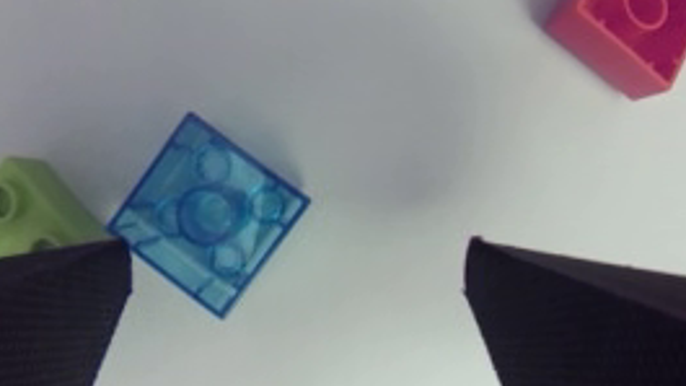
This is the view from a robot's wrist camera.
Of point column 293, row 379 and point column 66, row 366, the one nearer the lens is point column 66, row 366.
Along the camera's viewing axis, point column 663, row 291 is 6.4 cm out.
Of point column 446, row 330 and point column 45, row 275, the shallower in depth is point column 45, row 275.
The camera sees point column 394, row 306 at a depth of 14.4 cm.
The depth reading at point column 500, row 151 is 14.5 cm.
